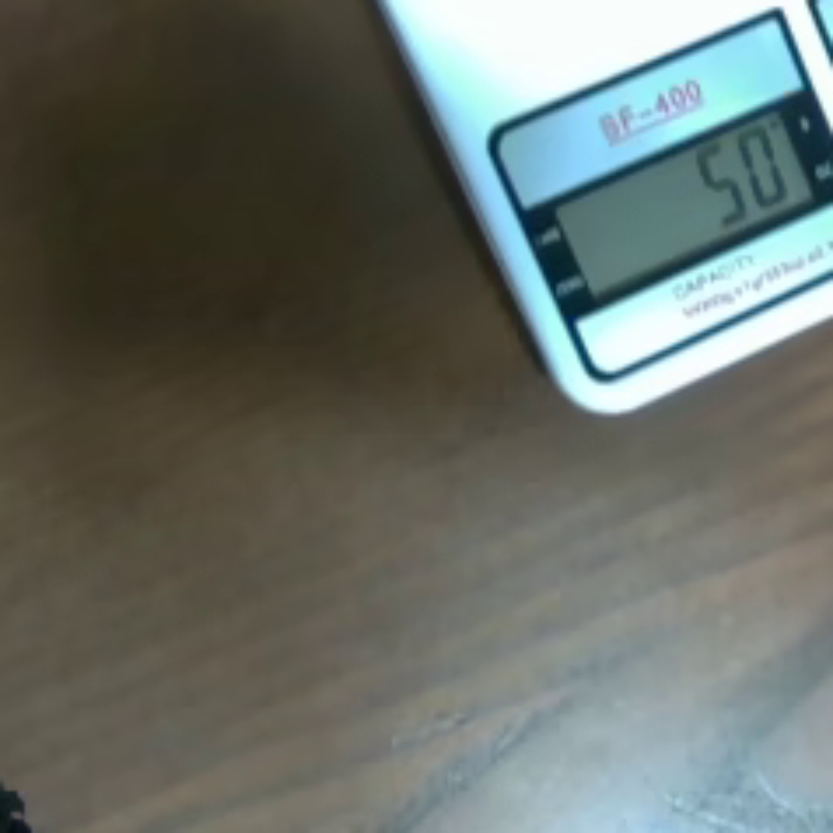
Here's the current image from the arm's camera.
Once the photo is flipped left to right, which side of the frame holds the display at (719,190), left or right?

Left

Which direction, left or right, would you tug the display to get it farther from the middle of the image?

Right

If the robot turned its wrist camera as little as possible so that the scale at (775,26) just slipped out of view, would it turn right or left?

Left

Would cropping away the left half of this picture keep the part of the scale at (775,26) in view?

Yes

